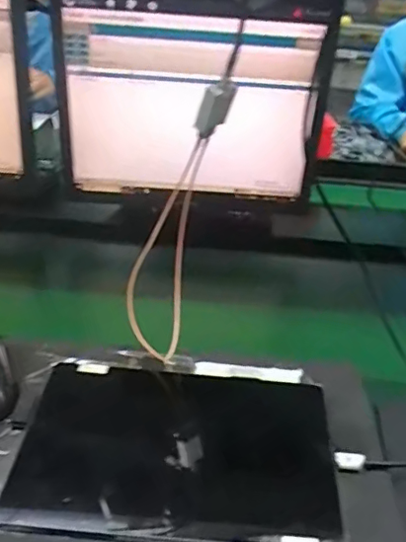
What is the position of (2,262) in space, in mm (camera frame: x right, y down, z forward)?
(-308, -14, 860)

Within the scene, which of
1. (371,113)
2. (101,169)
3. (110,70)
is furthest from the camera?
(371,113)

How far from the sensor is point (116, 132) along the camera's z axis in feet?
2.48

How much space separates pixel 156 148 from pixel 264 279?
0.26 m

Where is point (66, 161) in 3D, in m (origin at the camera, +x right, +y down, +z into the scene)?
(-0.193, -0.155, 0.792)

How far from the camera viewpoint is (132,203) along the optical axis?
858 millimetres

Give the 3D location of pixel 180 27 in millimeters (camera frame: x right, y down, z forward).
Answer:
(-29, -309, 710)

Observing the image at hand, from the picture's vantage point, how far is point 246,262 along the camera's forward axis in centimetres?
85.6

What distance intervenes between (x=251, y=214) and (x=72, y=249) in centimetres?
28.4

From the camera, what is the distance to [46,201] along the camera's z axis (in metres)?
0.86

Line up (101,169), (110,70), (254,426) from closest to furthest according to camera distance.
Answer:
(110,70) → (101,169) → (254,426)

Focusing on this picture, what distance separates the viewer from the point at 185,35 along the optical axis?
0.72m

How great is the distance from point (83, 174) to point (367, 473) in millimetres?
553

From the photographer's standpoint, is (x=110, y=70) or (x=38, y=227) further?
(x=38, y=227)

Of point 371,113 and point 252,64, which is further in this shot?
point 371,113

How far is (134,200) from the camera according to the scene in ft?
2.80

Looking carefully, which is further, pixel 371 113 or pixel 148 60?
pixel 371 113

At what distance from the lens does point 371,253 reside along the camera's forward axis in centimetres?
90.4

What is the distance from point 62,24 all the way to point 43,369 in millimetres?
443

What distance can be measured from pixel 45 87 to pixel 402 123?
878 millimetres

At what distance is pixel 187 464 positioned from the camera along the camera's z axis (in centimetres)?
70.9

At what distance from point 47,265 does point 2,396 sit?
1.298 feet

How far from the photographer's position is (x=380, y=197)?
1005 mm
